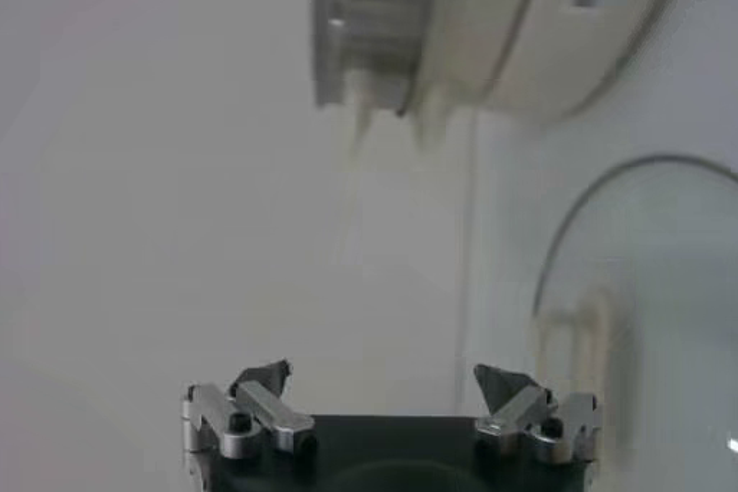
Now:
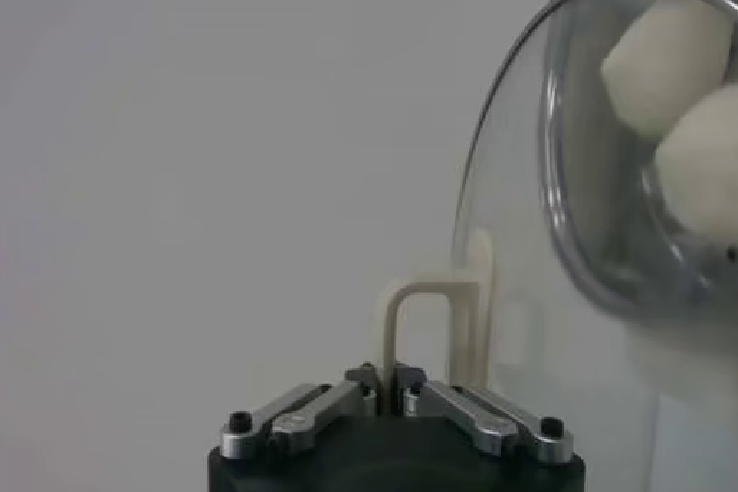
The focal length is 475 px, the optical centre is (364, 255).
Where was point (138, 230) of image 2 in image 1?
[51, 143]
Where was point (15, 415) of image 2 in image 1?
out of view
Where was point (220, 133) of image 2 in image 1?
[120, 67]
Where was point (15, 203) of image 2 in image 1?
out of view
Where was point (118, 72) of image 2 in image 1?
[37, 19]
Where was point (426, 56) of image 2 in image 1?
[277, 12]
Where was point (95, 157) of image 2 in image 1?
[16, 85]
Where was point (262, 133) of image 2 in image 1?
[153, 67]
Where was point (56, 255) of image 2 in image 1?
out of view
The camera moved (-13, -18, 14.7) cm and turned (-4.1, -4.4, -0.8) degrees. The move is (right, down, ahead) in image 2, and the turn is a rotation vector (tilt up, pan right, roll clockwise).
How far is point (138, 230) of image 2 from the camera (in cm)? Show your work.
In image 1: (51, 143)
Lens distortion: small
Without the rotation = (51, 143) rotated by (4.1, 4.4, 0.8) degrees = (97, 108)
Parallax in y = 108 - 230 = -122 px
Pixels from centre = 108 - 255 = -147 px
Depth = (focal length * move down - pixels from centre * move ahead) / parallax = (475 * (-18) - (-147) * 14.7) / (-122) = (-8550 - (-2160.9)) / (-122) = -6389.1 / (-122) = 52.4 cm
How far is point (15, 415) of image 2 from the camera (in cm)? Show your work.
In image 1: out of view, so can't triangulate
Depth ≈ 54.1 cm
